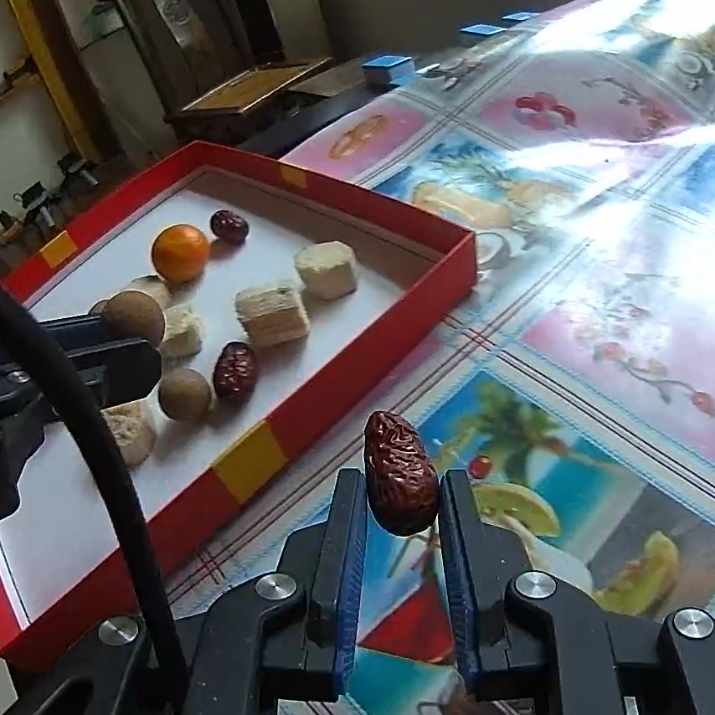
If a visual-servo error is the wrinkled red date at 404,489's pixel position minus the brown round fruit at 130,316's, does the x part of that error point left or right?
right
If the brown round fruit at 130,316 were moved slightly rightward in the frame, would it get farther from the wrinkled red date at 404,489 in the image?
no
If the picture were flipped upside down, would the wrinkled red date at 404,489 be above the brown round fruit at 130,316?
yes
